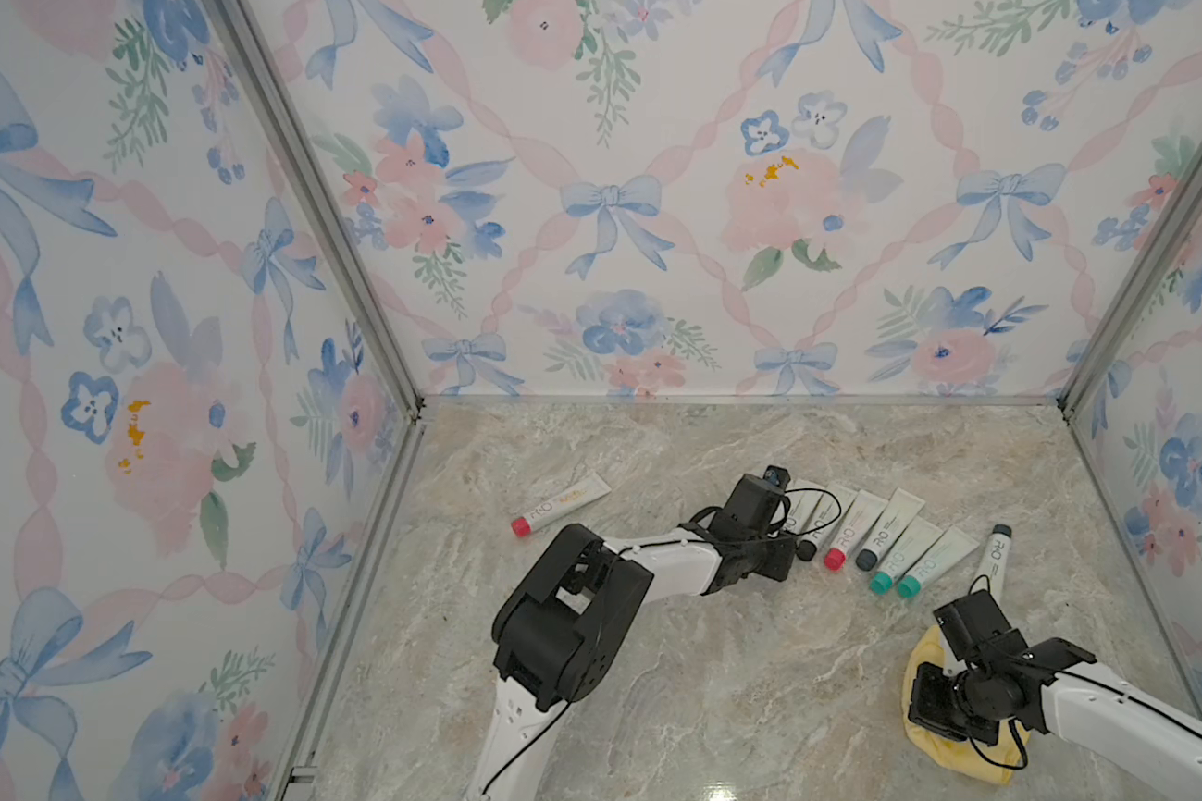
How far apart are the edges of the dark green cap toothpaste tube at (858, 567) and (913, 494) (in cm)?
17.1
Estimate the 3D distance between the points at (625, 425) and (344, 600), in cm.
51.5
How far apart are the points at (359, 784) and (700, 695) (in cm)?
42.3
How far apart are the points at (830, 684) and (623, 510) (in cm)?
40.7
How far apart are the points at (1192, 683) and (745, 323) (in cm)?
83.7
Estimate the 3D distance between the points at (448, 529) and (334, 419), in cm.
23.3
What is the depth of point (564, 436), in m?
1.185
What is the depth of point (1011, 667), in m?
0.637
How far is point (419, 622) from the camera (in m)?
0.962
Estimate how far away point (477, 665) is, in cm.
92.7
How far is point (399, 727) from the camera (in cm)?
87.3
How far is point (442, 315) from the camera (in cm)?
112.3
